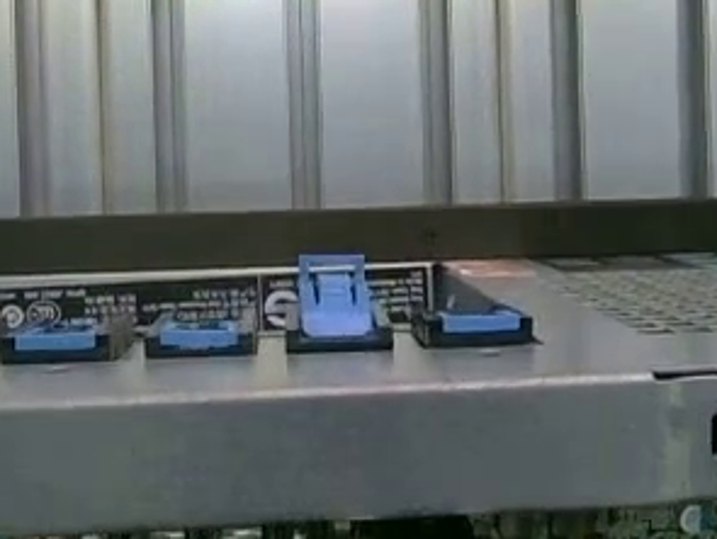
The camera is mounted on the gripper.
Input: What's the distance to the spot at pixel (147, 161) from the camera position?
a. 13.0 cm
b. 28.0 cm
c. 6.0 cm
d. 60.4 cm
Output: b. 28.0 cm
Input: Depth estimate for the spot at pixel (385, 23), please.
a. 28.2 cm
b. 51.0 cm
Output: a. 28.2 cm
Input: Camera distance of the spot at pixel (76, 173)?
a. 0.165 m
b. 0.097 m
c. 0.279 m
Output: c. 0.279 m
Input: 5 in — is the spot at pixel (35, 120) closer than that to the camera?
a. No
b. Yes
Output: a. No
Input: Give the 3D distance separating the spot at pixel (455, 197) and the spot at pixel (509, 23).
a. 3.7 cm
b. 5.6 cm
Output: b. 5.6 cm
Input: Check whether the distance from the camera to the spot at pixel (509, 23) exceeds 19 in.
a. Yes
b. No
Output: b. No
